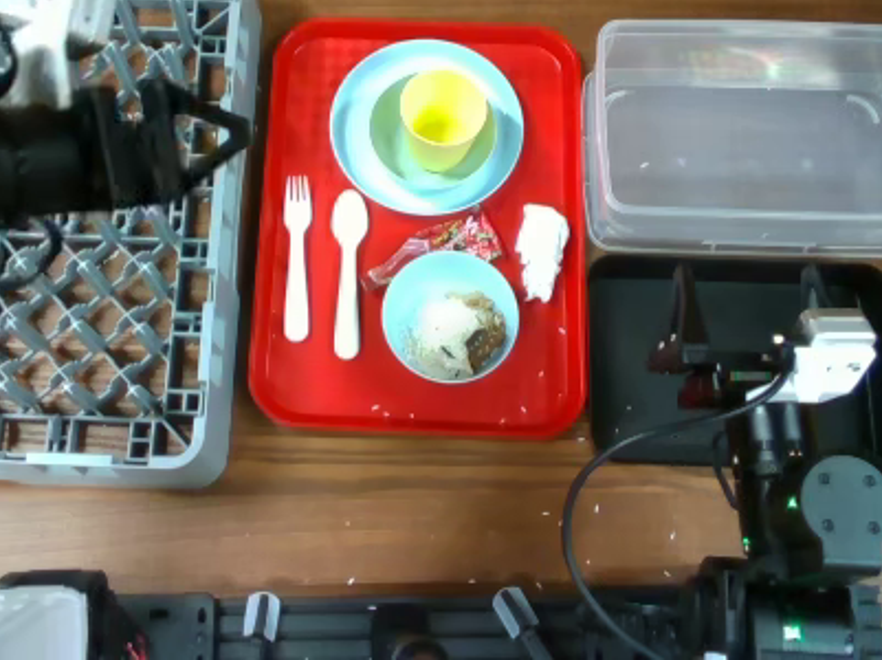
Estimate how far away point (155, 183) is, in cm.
52.9
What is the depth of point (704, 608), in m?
0.702
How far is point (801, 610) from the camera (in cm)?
63.6
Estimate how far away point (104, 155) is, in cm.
52.0
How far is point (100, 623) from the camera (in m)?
0.695
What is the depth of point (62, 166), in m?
0.525
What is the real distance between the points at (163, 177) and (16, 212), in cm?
8.0
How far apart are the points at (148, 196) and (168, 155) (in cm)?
2.6
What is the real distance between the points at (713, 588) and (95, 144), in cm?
51.8
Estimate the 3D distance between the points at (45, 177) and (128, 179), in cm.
4.2
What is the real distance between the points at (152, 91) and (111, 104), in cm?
2.3
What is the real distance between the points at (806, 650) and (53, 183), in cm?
53.0
